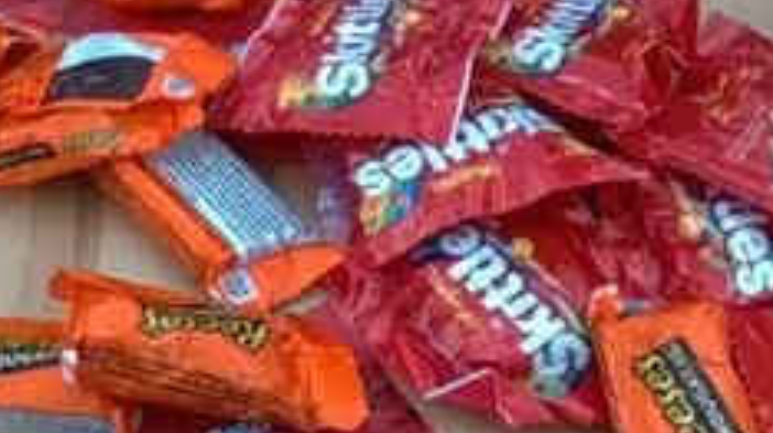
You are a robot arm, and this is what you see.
### What's the span of the orange candy packet near <170, 352> along its longest direction (cm)?
Around 7.1 centimeters

### Is the breadth of the orange candy packet near <170, 352> smaller than 4 centimeters? (Y/N)
Y

### Please report the distance between the lens and the orange candy packet near <170, 352>. I need it in cm.
Around 23.9 centimeters

